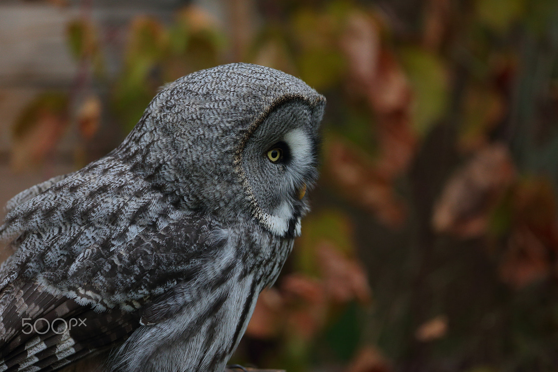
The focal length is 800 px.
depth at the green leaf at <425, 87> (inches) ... 35.4
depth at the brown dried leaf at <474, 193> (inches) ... 36.7
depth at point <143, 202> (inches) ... 24.0
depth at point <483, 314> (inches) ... 49.9
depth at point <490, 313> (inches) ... 48.9
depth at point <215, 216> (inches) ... 24.4
